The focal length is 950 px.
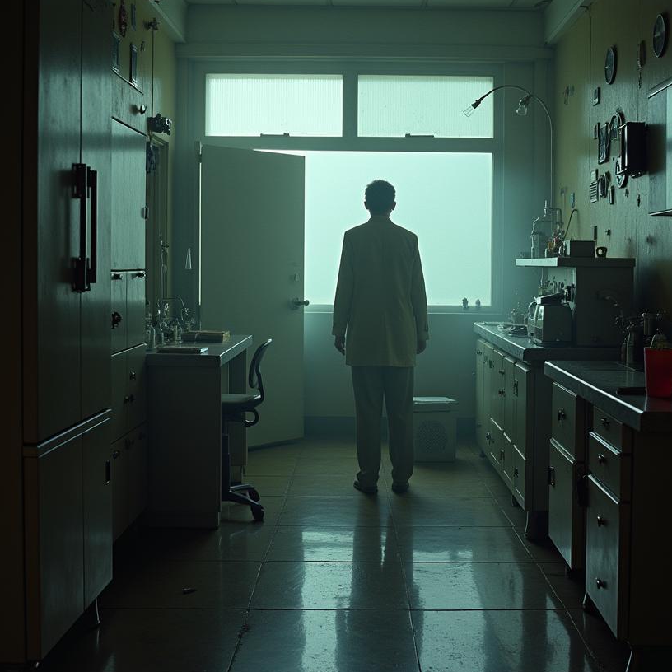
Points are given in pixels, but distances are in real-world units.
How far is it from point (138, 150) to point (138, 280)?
24.9 inches

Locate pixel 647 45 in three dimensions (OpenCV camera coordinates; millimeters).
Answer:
(1615, -1504, 4899)

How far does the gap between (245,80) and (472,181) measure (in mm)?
1972

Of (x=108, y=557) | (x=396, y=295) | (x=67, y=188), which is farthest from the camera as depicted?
(x=396, y=295)

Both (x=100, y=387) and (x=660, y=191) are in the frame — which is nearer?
(x=100, y=387)

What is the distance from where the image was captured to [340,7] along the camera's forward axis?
24.0ft

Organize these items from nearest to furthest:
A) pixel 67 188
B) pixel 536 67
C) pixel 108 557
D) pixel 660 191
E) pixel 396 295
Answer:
1. pixel 67 188
2. pixel 108 557
3. pixel 660 191
4. pixel 396 295
5. pixel 536 67

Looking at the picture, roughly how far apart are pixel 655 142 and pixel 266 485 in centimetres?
300

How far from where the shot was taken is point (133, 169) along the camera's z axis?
14.9 feet

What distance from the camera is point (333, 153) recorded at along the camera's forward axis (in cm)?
762

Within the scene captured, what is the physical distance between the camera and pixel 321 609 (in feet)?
12.0

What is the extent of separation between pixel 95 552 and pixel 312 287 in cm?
458

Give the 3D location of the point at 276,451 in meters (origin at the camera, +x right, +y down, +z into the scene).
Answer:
(-0.44, 0.85, 7.00)

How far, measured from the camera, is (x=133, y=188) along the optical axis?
177 inches

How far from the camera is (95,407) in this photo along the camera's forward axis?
11.1ft

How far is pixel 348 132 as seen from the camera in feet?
24.8

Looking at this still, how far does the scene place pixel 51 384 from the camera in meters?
2.87

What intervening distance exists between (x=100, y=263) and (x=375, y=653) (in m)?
1.64

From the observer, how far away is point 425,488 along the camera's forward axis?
578 centimetres

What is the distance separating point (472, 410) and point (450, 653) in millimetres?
4587

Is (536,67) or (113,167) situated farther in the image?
(536,67)

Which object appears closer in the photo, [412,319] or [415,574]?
[415,574]

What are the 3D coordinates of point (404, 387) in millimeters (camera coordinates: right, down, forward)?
(412, 308, 5678)
